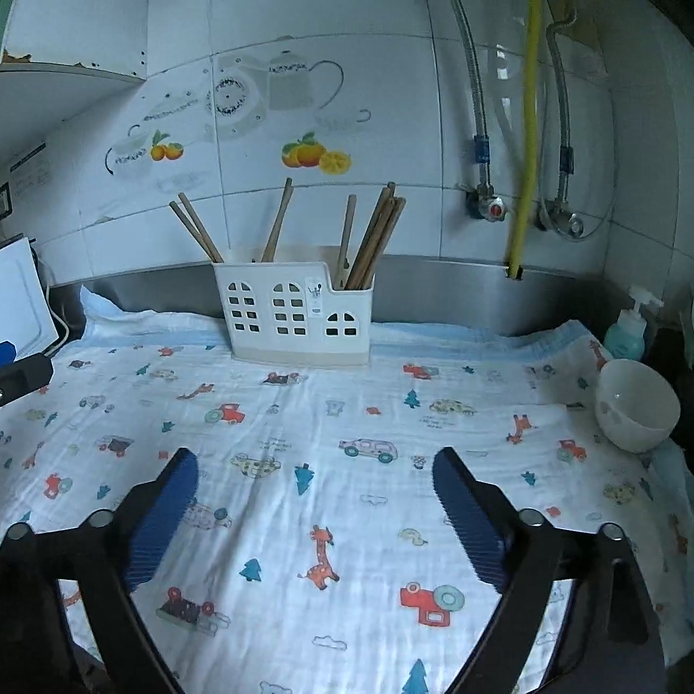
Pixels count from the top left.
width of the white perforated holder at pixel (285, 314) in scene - 19 centimeters
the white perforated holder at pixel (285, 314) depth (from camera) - 39 centimeters
